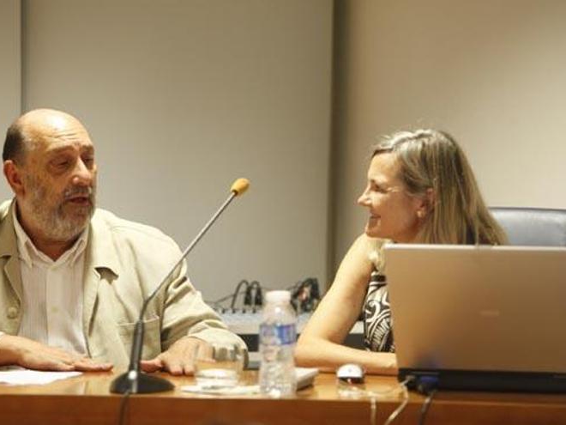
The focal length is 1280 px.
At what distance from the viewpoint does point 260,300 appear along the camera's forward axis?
498cm

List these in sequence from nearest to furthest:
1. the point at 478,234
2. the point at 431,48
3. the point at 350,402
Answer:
the point at 350,402
the point at 478,234
the point at 431,48

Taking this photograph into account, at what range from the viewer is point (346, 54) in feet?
17.2

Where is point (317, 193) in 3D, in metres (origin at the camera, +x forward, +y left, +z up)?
(5.13, -0.14, 0.08)

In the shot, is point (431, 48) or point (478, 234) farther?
point (431, 48)

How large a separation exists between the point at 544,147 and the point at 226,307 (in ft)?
5.31

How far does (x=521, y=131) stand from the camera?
13.1 feet

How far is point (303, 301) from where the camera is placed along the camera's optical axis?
495cm

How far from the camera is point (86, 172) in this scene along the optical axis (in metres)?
3.30

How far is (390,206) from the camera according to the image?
124 inches

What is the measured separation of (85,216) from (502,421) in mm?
1358

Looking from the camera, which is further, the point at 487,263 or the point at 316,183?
the point at 316,183

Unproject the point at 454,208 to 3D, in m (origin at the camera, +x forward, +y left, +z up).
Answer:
(3.14, -0.42, 0.01)

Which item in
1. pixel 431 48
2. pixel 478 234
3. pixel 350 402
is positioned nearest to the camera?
pixel 350 402

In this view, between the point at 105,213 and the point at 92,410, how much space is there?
122cm

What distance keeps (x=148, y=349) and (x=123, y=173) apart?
1.82m

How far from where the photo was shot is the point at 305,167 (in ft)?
16.8

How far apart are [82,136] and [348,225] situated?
2019mm

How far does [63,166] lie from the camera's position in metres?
3.30

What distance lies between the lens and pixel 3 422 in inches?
93.7

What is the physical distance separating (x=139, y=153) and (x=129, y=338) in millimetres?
1784

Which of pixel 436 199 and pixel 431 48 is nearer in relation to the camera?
pixel 436 199

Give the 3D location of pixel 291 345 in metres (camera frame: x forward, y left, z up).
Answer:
(2.52, -0.02, -0.26)
